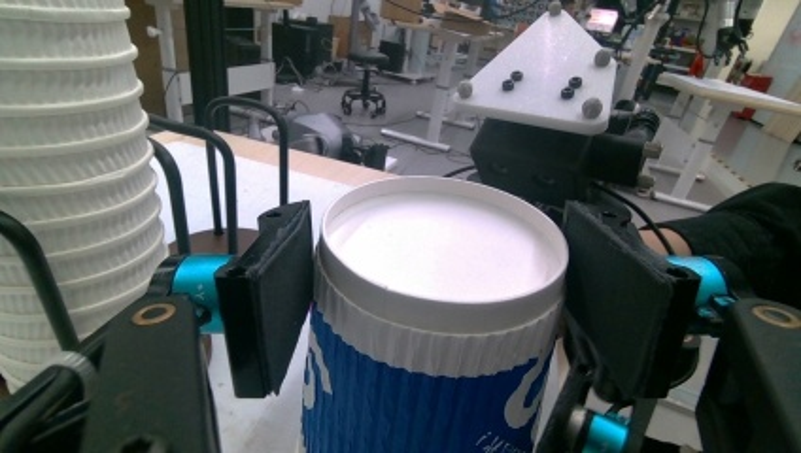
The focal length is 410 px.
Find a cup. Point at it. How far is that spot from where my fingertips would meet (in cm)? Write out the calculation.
Where the fingertips would meet: pixel (435, 253), depth ≈ 11.4 cm
Cup: pixel (439, 312), depth ≈ 7.7 cm
Ahead = object depth − fingertip depth = 7.7 − 11.4 = -3.7 cm
Right of the fingertips ≈ -0.2 cm
Down from the fingertips ≈ 0.9 cm
Total distance = √(ahead² + right² + down²) = √((-3.7)² + (-0.2)² + 0.9²) = 3.8 cm
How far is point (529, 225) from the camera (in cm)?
10.8
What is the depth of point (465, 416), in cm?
8.3
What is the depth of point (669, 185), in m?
2.785
